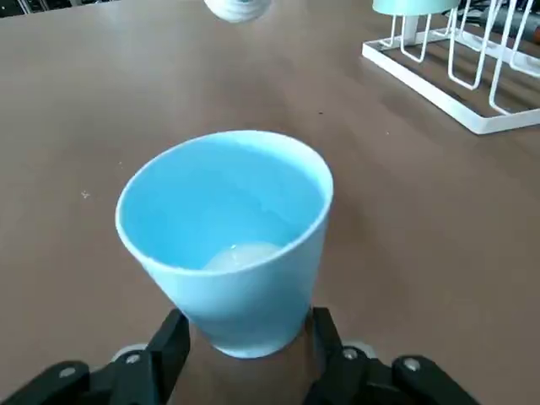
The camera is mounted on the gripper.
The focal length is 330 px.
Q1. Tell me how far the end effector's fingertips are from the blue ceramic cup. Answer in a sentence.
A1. I estimate 40 mm.

